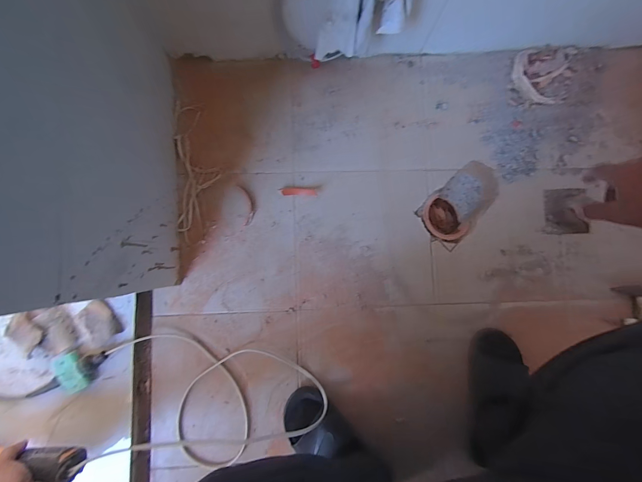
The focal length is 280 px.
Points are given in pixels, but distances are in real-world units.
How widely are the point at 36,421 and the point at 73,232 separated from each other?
0.538 metres

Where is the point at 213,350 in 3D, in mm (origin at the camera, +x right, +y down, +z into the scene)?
(-225, 229, 579)

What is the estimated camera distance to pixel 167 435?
1.889ft

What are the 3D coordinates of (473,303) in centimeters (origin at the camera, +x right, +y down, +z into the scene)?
(34.0, 14.0, 61.7)

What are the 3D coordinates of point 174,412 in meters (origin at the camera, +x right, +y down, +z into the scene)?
(-0.306, 0.358, 0.576)

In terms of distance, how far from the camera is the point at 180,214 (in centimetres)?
59.7

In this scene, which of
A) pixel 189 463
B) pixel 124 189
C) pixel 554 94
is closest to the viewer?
pixel 124 189

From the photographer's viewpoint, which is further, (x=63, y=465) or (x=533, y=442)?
(x=63, y=465)

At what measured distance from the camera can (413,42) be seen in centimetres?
62.2

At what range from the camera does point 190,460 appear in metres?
0.568

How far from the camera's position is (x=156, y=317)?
0.586m

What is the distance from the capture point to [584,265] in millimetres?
639

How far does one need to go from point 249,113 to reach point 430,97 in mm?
424

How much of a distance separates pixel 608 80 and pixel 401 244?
66.2 cm

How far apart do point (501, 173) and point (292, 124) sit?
1.627ft

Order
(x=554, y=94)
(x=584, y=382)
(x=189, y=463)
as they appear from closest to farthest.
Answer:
(x=584, y=382)
(x=189, y=463)
(x=554, y=94)

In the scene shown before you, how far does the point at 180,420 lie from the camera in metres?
0.574

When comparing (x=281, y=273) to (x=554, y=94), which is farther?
(x=554, y=94)

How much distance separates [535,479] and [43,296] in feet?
1.986

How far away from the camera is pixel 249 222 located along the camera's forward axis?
604 mm

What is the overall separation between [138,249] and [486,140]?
2.482ft

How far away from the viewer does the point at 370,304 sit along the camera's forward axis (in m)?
0.599

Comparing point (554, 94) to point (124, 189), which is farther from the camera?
point (554, 94)
